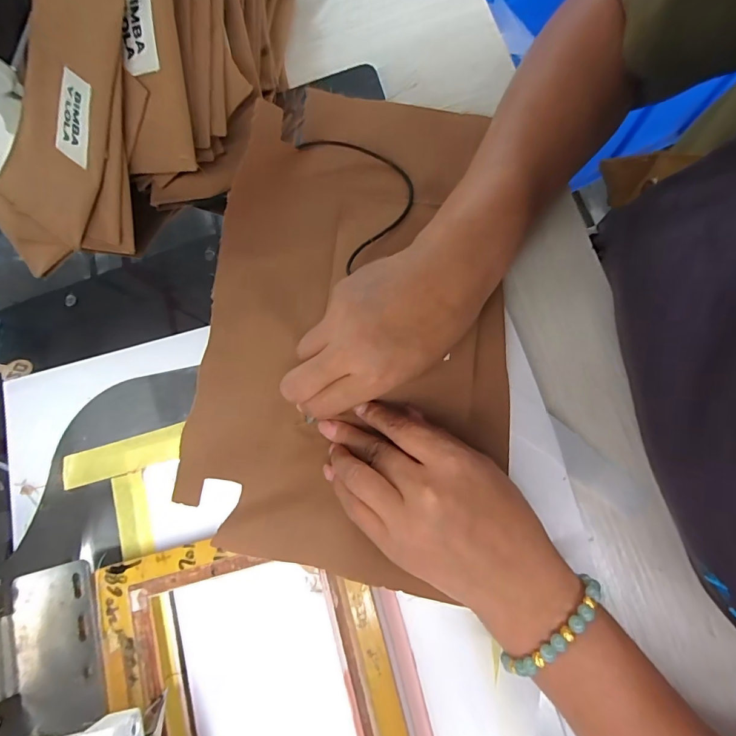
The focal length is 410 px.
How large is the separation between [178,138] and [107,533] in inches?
11.44

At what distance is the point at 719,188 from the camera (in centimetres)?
17.4

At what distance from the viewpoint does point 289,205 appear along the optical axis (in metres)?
0.314

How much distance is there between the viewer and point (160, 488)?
0.294m

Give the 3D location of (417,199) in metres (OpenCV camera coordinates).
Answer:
(0.037, -0.127, 0.305)

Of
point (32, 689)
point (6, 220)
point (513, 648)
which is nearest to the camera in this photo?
point (513, 648)

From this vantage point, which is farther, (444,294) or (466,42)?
(466,42)

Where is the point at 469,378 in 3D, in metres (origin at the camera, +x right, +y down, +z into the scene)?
(0.068, 0.007, 0.274)

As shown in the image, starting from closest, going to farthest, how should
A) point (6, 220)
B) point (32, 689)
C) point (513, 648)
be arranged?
point (513, 648) → point (32, 689) → point (6, 220)

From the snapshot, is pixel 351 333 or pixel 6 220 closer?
pixel 351 333

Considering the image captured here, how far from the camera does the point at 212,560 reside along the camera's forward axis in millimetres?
257

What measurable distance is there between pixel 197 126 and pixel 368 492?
279mm

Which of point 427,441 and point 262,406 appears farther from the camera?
point 262,406

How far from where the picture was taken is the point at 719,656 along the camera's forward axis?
0.823ft

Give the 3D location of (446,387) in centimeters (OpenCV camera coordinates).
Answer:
(5.3, 1.3, 27.6)

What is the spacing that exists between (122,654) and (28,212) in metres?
0.345

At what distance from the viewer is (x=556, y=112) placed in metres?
0.245

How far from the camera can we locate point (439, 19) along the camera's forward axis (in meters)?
0.363

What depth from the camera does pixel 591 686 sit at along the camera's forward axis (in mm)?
196

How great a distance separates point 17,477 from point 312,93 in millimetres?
374

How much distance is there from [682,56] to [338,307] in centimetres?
24.2

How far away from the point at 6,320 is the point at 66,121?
938mm

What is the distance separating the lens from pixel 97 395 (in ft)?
1.020
